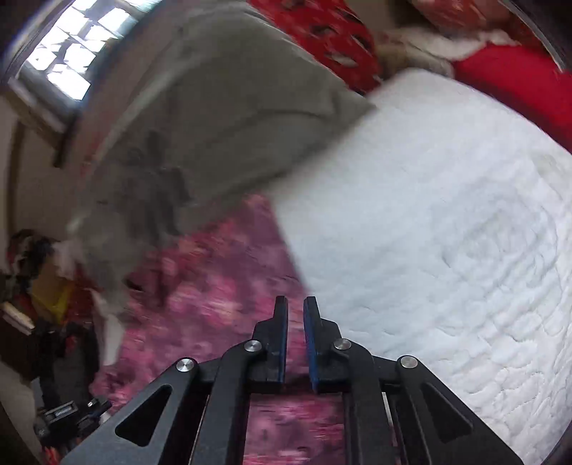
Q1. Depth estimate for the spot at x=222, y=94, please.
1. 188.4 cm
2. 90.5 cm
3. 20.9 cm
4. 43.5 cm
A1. 3.

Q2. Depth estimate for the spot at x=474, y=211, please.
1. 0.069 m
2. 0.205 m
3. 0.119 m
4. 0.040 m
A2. 3.

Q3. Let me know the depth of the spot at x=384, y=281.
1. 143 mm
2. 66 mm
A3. 1.

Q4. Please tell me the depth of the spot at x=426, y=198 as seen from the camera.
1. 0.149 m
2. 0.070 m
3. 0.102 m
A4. 1.

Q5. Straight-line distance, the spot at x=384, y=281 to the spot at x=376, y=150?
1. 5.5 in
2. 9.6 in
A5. 1.

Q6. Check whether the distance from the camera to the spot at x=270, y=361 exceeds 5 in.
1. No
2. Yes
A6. 1.

